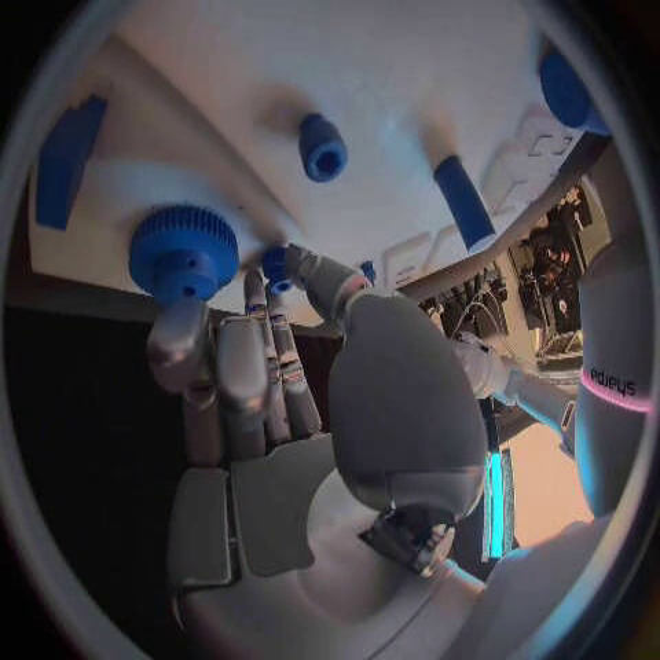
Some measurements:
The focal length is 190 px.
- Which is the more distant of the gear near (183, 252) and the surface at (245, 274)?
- the surface at (245, 274)
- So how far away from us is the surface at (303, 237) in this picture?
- 4.7 inches
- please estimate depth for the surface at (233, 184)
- 2.6 inches
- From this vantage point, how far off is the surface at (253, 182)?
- 2.8 inches
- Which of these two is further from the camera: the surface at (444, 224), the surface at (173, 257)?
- the surface at (444, 224)
